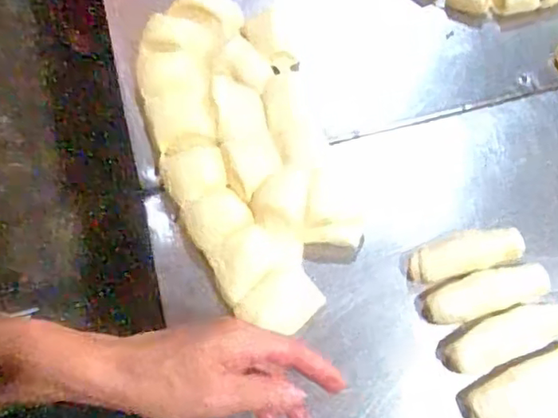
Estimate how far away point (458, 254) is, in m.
0.50
